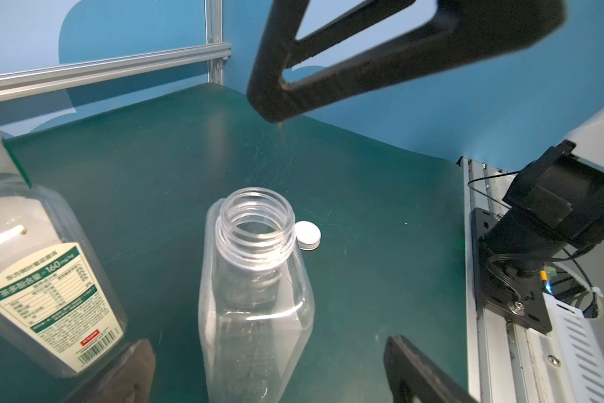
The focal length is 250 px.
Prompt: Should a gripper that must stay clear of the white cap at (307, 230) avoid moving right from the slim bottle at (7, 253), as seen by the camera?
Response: yes

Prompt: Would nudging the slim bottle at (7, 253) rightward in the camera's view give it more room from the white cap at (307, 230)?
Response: no

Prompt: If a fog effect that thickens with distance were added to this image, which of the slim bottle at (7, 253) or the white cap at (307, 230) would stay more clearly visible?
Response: the slim bottle

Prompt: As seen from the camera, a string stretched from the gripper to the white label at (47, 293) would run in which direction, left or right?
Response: left

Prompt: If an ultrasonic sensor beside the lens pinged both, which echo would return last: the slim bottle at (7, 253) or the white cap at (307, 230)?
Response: the white cap

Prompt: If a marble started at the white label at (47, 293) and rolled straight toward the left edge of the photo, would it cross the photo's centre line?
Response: no

